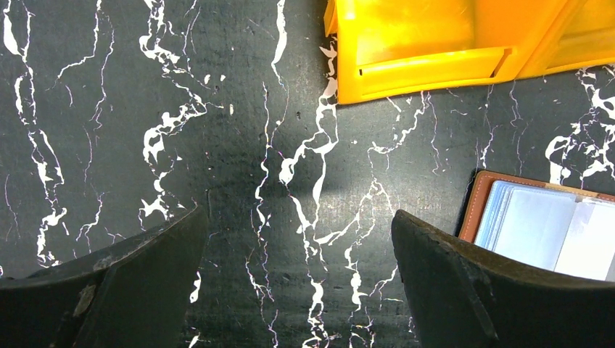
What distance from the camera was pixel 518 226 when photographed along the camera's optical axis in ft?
0.82

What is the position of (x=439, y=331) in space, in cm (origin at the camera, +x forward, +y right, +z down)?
(9.7, 4.3, 4.8)

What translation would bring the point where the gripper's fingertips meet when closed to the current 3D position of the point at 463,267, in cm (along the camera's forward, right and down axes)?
(-6.6, 4.6, 0.7)

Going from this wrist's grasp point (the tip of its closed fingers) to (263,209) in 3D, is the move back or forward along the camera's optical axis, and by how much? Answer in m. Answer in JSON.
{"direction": "forward", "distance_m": 0.105}

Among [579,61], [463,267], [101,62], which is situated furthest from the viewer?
[101,62]

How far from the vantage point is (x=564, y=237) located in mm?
251

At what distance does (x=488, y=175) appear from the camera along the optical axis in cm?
24.8

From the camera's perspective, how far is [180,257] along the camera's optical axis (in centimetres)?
11.8

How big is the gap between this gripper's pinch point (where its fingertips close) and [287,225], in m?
0.11

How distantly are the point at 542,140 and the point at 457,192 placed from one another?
0.256 ft

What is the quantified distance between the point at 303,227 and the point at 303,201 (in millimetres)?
22

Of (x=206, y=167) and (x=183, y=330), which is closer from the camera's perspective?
(x=206, y=167)

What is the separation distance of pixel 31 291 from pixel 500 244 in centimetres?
29.0

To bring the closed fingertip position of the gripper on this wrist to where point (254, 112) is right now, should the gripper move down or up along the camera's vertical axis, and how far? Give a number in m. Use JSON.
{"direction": "up", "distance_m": 0.067}

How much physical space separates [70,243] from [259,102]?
196 millimetres

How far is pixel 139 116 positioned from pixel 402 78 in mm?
194

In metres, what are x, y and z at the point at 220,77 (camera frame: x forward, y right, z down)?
(0.236, -0.062, -0.075)

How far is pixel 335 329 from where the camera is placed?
27.4cm

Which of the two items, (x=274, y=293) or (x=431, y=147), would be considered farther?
(x=274, y=293)

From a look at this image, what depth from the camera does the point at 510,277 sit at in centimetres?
6.9

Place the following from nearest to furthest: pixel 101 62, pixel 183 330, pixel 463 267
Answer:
pixel 463 267, pixel 101 62, pixel 183 330

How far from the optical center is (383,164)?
0.817ft

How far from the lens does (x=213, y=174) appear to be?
248 mm

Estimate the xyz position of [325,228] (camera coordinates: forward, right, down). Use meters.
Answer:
(0.257, 0.019, 0.042)

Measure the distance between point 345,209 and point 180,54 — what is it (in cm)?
17.4

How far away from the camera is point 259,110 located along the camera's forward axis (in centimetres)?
24.0
